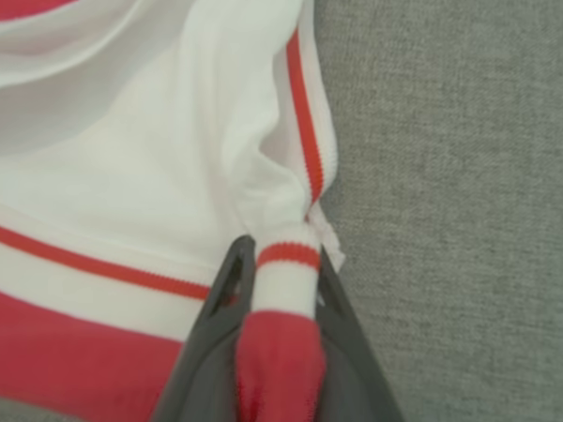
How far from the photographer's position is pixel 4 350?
0.11 metres

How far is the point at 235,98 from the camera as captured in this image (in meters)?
0.12

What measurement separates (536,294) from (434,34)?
0.08 metres

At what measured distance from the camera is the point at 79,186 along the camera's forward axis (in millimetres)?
119

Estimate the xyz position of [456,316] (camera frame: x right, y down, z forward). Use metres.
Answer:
(0.043, 0.026, 0.116)

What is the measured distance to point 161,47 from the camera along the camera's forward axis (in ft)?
0.43

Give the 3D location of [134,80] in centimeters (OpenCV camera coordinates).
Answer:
(-4.1, -3.7, 12.8)

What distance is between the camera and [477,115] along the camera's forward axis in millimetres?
130

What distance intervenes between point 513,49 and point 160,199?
0.11 metres

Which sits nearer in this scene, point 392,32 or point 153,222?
point 153,222

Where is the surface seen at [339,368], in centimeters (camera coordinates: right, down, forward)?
(0.8, 2.3, 6.8)

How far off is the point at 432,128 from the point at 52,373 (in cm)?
11.6

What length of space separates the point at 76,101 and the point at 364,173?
0.08m

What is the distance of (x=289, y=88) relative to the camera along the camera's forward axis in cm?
12.3

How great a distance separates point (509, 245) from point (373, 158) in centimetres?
4.0

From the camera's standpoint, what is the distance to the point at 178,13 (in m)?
0.13

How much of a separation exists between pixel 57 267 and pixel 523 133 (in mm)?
128

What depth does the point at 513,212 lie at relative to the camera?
0.12 metres

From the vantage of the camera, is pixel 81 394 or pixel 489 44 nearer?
pixel 81 394

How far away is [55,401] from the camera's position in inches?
4.34

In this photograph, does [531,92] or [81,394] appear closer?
[81,394]
